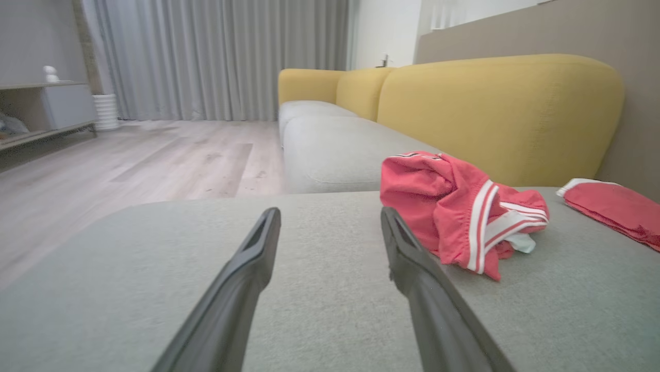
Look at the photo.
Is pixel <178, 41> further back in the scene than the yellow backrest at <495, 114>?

yes

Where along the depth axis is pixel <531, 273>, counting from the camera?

~27.1 cm

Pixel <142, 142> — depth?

~225.4 cm

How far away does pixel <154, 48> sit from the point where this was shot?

~302.6 cm

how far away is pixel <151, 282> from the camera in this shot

~24.8 cm

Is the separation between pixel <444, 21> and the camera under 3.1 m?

yes

